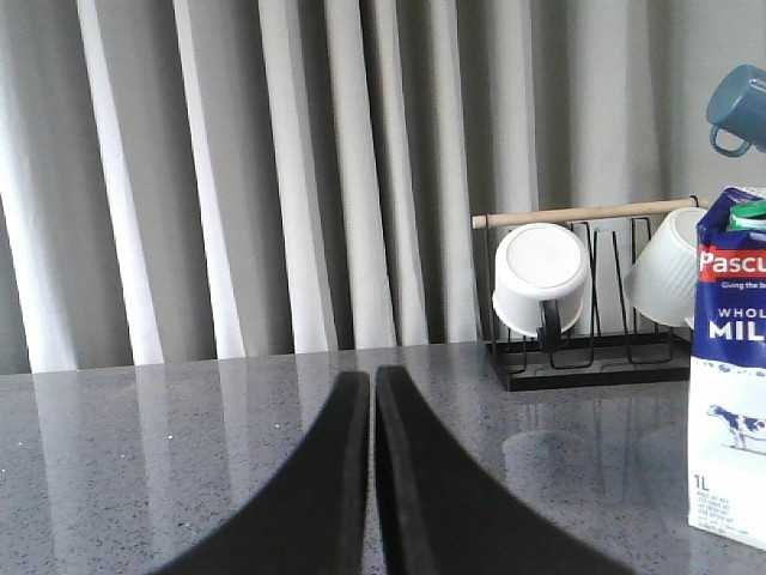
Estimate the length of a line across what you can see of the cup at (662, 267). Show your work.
Real size ≈ 11.0 cm
Opposite edges: (656, 321), (668, 215)
Size in the image = √((668 − 656)² + (321 − 215)²) = 107 px
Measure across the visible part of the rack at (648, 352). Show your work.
Real size ≈ 18.7 cm
Opposite edges: (589, 208), (604, 383)
Size in the image = √((604 − 589)² + (383 − 208)²) = 176 px
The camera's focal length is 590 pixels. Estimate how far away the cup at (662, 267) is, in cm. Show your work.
Distance = focal length × real size ÷ size in the image = 590 × 11.0 ÷ 107 = 60.7 cm
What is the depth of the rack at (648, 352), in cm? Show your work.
Distance = focal length × real size ÷ size in the image = 590 × 18.7 ÷ 176 = 62.7 cm
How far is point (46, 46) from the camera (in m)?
0.777
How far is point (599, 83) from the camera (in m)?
0.736
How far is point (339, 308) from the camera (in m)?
0.820
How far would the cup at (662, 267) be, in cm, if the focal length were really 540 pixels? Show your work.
Distance = focal length × real size ÷ size in the image = 540 × 11.0 ÷ 107 = 55.5 cm
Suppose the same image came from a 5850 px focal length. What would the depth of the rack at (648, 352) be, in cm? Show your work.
Distance = focal length × real size ÷ size in the image = 5850 × 18.7 ÷ 176 = 621.6 cm
